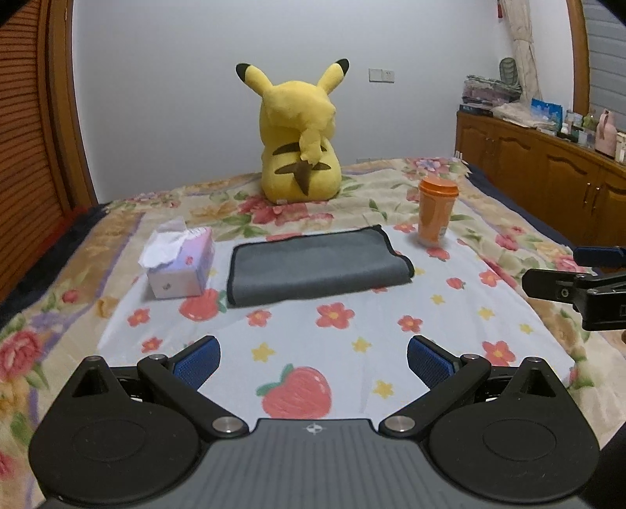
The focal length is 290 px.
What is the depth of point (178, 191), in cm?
96.9
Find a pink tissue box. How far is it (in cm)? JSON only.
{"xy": [183, 276], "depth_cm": 43.0}
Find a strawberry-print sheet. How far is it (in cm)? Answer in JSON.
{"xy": [329, 358], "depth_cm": 34.9}
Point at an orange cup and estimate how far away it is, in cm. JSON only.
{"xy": [438, 193], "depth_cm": 49.4}
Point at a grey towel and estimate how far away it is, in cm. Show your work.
Position in the image: (329, 264)
Edges: (228, 278), (398, 254)
Apparent size = √((398 - 228)² + (278 - 254)²) = 172 px
Physical size ≈ 30.3 cm
Depth = focal length × physical size / apparent size = 290 × 30.3 / 172 = 51.1 cm
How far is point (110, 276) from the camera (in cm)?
51.9
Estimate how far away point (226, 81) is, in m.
1.38
